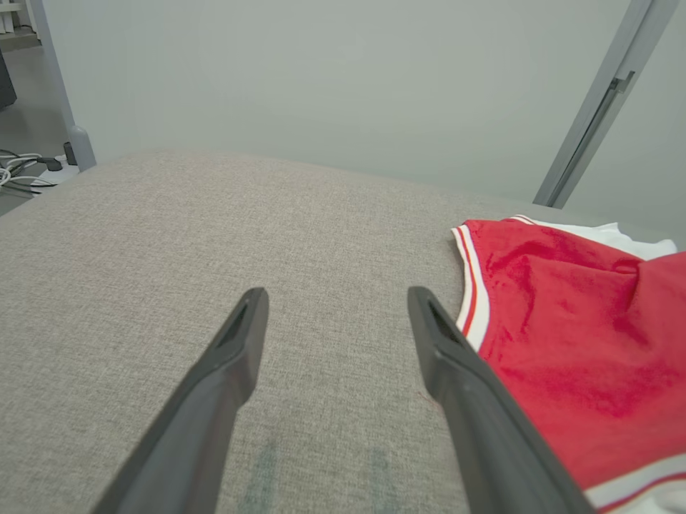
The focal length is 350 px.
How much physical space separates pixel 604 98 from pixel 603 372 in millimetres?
615

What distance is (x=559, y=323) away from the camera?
0.211m

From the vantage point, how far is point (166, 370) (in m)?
0.175

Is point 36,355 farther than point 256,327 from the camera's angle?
Yes

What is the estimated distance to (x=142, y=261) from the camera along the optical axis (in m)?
0.237

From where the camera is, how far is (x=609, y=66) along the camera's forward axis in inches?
22.07

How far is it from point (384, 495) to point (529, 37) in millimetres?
669

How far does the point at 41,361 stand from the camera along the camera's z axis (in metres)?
0.174

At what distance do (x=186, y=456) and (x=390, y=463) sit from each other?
11.8 centimetres

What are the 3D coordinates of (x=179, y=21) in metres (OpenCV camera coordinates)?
(-0.284, -0.409, 0.618)

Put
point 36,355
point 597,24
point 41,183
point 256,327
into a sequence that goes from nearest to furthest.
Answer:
point 256,327 → point 36,355 → point 597,24 → point 41,183

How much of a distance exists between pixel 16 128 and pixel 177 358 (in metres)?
1.665

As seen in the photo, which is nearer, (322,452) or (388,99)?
(322,452)

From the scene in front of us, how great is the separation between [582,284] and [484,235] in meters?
0.076

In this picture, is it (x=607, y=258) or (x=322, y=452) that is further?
(x=607, y=258)

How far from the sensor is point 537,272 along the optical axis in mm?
246

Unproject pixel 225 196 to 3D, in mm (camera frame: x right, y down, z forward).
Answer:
(-106, -55, 323)

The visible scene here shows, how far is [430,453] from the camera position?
0.154 metres

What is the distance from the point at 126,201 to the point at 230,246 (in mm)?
121

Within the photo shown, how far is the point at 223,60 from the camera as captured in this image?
2.116 feet

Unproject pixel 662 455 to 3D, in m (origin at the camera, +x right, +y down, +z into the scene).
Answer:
(0.128, 0.080, 0.130)

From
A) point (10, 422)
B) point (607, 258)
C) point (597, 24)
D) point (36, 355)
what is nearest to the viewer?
point (10, 422)

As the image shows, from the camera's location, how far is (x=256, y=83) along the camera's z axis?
2.161 ft
